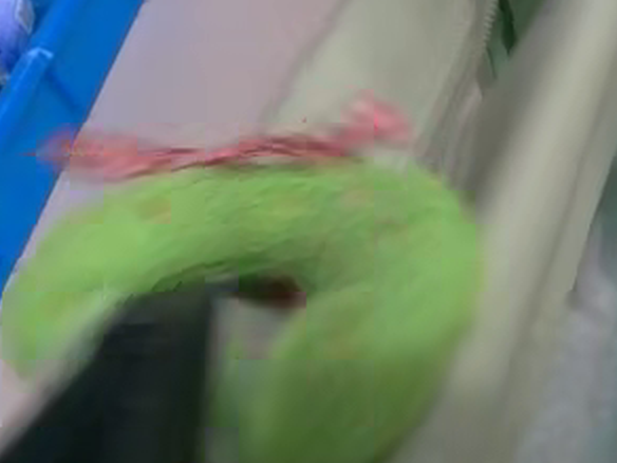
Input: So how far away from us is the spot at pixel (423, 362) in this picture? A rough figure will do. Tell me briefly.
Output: That's 4 inches.
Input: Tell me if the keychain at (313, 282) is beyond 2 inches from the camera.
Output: Yep
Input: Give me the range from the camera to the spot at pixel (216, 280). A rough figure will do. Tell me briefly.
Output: 5 inches from the camera.
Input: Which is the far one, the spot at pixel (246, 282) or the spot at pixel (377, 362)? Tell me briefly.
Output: The spot at pixel (246, 282).
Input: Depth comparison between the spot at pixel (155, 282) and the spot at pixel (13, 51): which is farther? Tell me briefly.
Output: It's the spot at pixel (13, 51).
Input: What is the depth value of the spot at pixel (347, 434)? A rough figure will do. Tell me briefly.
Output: Maybe 4 inches.
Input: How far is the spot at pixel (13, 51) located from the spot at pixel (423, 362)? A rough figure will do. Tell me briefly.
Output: Somewhere around 21 inches.
